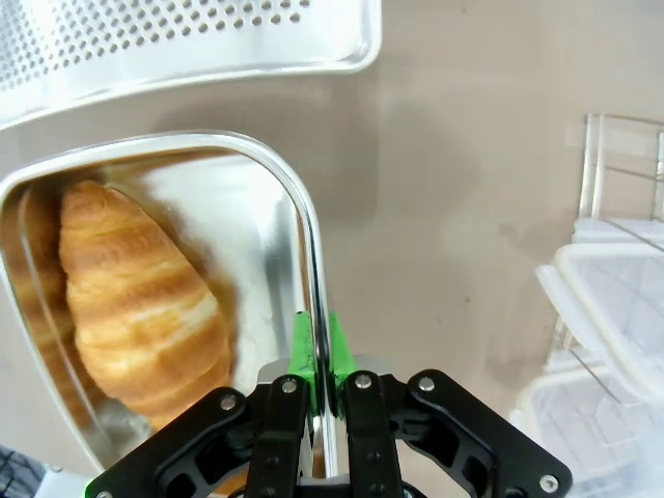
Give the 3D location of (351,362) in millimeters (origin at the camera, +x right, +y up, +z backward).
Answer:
(5, -35, -118)

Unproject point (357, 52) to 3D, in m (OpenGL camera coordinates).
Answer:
(0.014, 0.136, -0.227)

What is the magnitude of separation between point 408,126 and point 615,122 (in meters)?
0.174

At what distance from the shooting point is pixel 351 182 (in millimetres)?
251

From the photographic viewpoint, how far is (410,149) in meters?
0.243

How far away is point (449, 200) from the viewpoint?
0.824 ft

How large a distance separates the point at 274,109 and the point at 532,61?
189mm

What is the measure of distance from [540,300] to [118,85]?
0.371 meters

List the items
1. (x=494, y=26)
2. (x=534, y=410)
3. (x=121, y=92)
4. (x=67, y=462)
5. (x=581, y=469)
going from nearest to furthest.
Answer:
(x=494, y=26) → (x=121, y=92) → (x=534, y=410) → (x=581, y=469) → (x=67, y=462)

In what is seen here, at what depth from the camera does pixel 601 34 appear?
208 millimetres

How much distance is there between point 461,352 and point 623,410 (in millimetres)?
231

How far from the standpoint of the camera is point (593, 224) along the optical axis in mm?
249

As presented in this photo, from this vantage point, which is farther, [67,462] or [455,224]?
[67,462]

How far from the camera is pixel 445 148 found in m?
0.242

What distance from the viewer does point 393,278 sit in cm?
26.8

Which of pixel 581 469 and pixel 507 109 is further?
pixel 581 469

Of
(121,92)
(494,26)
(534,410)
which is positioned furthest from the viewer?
(534,410)

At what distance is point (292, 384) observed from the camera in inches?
4.13

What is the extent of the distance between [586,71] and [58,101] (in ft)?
1.410

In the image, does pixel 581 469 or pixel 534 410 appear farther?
pixel 581 469

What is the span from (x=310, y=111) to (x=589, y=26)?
0.766ft

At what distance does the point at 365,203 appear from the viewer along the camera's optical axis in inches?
10.03

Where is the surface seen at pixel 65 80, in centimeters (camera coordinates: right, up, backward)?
(-22.9, 14.8, -23.6)
